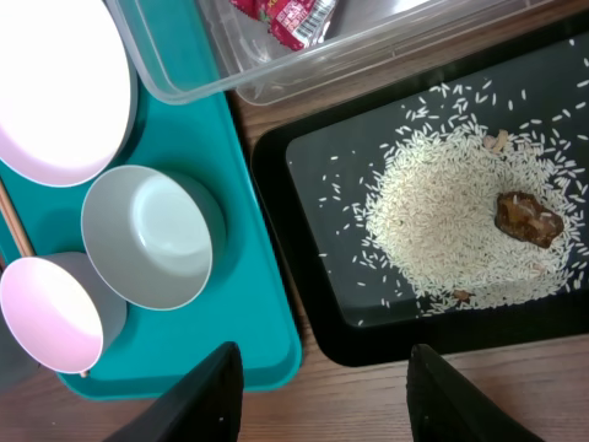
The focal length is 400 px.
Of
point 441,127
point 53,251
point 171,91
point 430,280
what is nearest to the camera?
point 171,91

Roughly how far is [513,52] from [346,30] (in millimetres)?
109

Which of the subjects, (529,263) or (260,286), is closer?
(529,263)

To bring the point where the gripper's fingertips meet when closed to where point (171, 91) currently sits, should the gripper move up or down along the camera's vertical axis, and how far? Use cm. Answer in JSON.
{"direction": "up", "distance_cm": 10.6}

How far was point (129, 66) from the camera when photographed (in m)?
0.32

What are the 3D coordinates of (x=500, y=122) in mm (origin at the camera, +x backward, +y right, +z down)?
(-256, 137, -66)

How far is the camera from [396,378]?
1.111 feet

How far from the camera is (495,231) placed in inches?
10.77

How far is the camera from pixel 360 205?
30.5 cm

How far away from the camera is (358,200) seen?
0.998ft

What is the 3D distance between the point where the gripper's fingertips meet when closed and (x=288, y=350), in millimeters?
281

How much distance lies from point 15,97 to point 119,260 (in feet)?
0.60

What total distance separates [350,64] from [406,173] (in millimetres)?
87

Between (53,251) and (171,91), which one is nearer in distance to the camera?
(171,91)

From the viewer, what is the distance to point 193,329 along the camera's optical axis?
396 mm

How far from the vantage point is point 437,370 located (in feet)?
0.25

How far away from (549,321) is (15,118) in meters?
0.48

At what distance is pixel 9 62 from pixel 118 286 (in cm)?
22.6

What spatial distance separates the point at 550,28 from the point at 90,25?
1.113ft

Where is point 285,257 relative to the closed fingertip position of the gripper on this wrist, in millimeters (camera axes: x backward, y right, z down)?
(-210, -13, -7)

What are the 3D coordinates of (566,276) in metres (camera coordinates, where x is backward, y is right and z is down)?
(-0.267, 0.192, 0.040)

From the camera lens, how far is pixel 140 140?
1.166ft

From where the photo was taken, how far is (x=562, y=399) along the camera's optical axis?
11.57 inches

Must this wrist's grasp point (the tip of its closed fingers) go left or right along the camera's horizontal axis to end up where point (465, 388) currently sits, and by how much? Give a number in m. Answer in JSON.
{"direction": "right", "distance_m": 0.024}

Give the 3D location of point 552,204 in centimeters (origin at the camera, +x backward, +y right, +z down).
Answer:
(-25.7, 17.6, -1.1)

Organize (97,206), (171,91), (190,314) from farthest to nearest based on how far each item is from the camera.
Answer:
(190,314)
(97,206)
(171,91)

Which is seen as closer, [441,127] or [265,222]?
[441,127]
